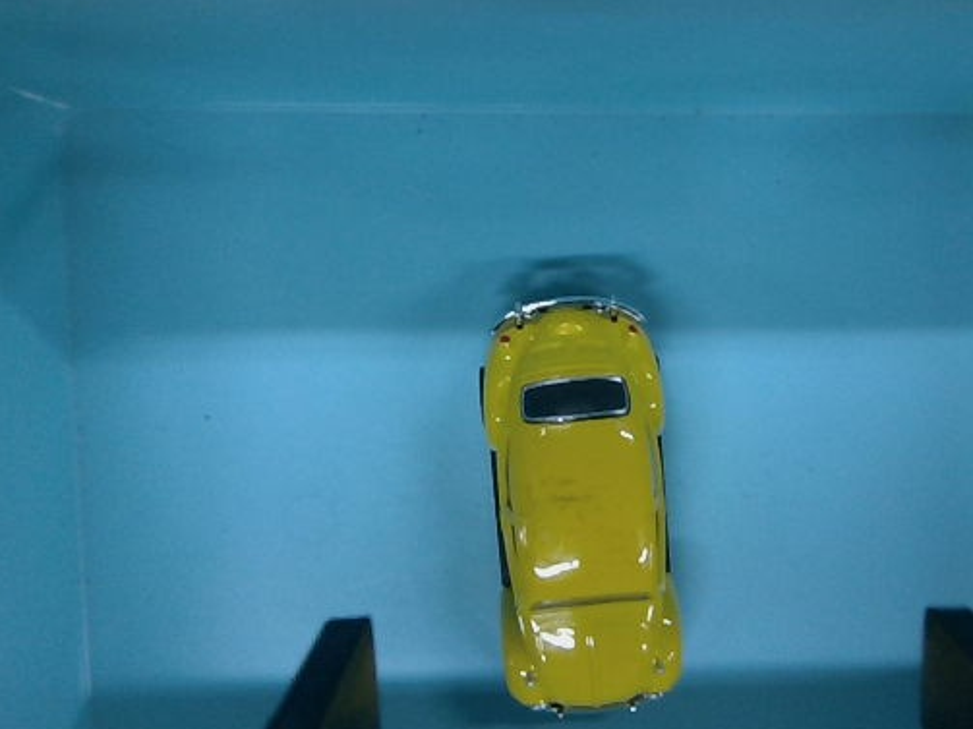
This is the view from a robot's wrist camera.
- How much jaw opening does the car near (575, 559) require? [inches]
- The width of the car near (575, 559) is 1.6 inches.
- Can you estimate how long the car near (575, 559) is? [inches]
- A ruler laid along the car near (575, 559) would read about 3.9 inches.
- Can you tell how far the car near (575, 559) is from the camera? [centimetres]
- Looking through the camera, the car near (575, 559) is about 21.0 centimetres away.
